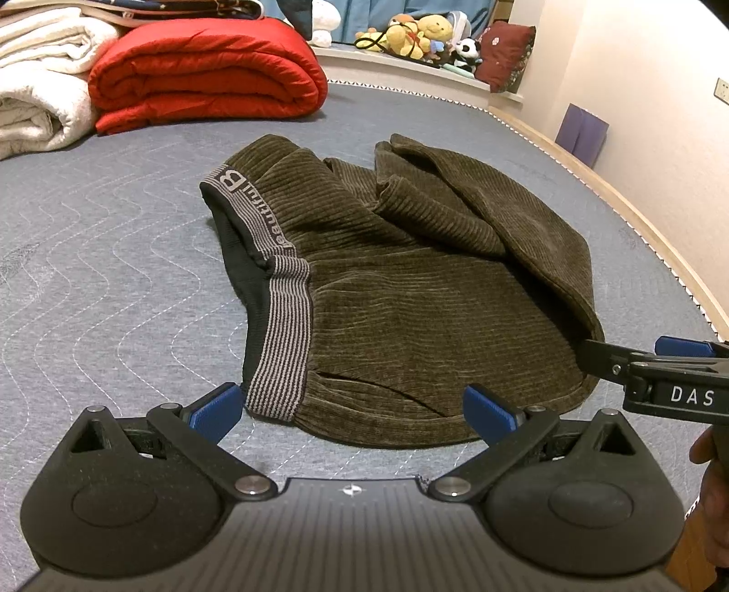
Prompt: Estimate the distance between the camera and the spot at pixel (266, 136). Reply in plain English.
Response: I'd say 37.8 cm.

Prompt: Estimate the distance between the camera and the spot at pixel (647, 303). Reply in plain English.
Response: I'd say 46.3 cm.

Prompt: Estimate the distance between the camera and the grey quilted bed cover at (100, 255). Reply in plain English.
Response: I'd say 32.0 cm.

Prompt: Estimate the distance between the camera and the spot at pixel (141, 434). Reply in plain English.
Response: I'd say 7.9 cm.

